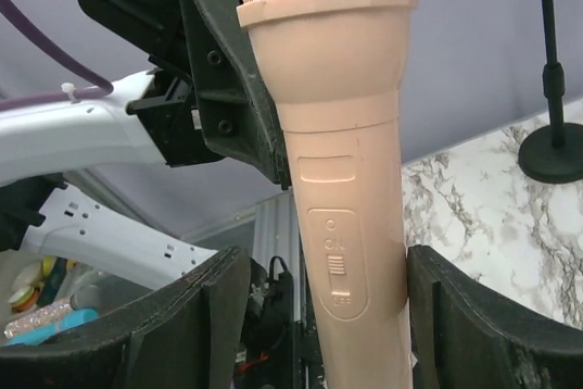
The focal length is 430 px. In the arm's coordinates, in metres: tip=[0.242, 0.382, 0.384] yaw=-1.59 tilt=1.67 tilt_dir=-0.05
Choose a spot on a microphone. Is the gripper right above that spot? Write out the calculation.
Microphone: pixel (326, 9)
Where the gripper would land: (327, 255)
Error right in the picture: about 0.032 m
Error up in the picture: about 0.005 m
Picture right, in the arm's axes = (cos(yaw), sin(yaw)) = (cos(-1.59), sin(-1.59)) = (-0.019, -1.000)
Picture up, in the arm's axes = (-sin(yaw), cos(yaw)) = (1.000, -0.019)
Move = error right * picture right + error up * picture up = 0.032 * (-0.019, -1.000) + 0.005 * (1.000, -0.019) = (0.004, -0.032) m
Goal = tip + move = (0.242, 0.382) + (0.004, -0.032) = (0.246, 0.350) m
Distance to move = sqrt(0.004^2 + (-0.032)^2) = 0.032 m
Lined up (within 0.02 m)? 0.032 >= 0.02, so no
